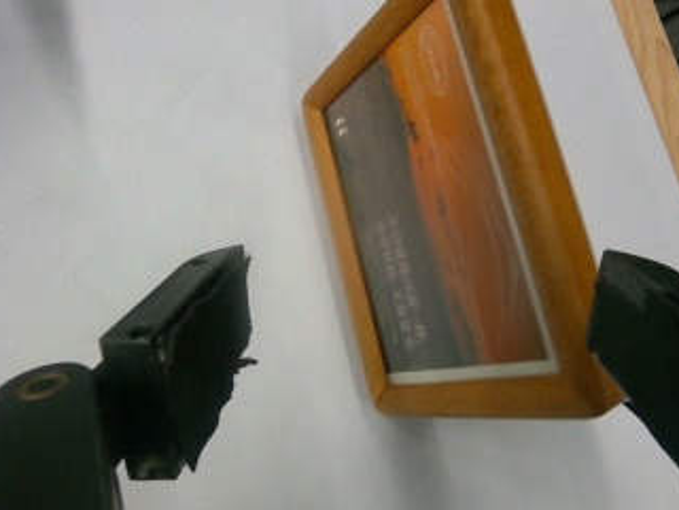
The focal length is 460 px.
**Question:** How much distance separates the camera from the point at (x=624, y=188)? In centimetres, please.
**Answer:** 27.9 cm.

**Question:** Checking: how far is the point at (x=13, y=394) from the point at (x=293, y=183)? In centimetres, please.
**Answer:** 20.0 cm.

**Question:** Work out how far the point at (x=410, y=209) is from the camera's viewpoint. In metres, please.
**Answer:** 0.198 m.

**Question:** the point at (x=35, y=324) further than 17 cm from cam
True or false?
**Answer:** True.

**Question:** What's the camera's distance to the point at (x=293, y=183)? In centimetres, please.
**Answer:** 25.4 cm.

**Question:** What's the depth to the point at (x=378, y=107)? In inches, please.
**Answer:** 8.2 in.

